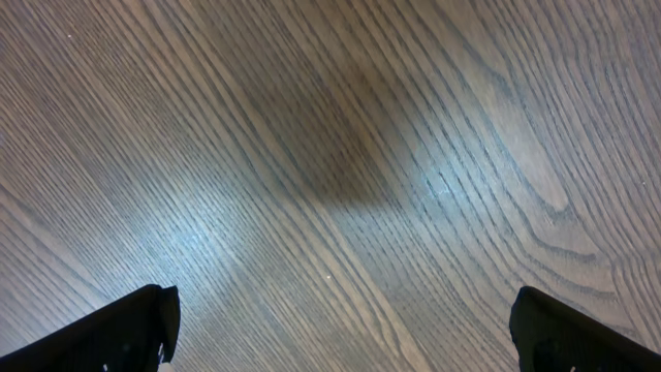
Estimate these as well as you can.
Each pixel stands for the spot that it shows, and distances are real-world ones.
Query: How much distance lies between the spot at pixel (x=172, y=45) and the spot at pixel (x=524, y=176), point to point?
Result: They're about 21.3 cm apart.
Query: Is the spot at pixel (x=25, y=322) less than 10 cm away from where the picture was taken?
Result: nope
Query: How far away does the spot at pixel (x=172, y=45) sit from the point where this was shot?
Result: Looks like 18.5 cm.
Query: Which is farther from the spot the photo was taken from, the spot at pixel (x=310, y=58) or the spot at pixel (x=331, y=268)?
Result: The spot at pixel (x=331, y=268) sits farther back.
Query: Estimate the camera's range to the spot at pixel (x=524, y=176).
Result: Around 19.4 cm.
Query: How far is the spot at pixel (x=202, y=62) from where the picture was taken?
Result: Roughly 18.7 cm.
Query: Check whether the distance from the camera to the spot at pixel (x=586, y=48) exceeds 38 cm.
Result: nope
